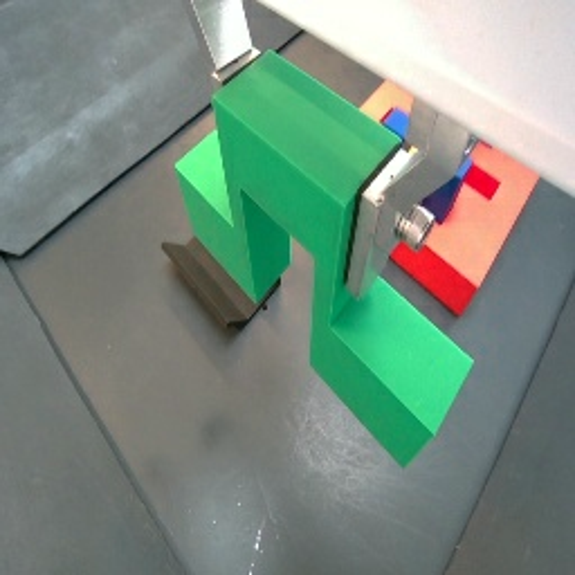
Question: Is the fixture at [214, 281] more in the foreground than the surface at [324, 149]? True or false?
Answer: false

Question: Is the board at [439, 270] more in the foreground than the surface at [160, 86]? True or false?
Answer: true

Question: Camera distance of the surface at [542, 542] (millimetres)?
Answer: 306 mm

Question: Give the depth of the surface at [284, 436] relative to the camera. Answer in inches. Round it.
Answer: 15 in

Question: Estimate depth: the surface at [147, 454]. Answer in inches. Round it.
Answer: 14 in

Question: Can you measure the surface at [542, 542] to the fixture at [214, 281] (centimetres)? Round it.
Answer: 38 cm

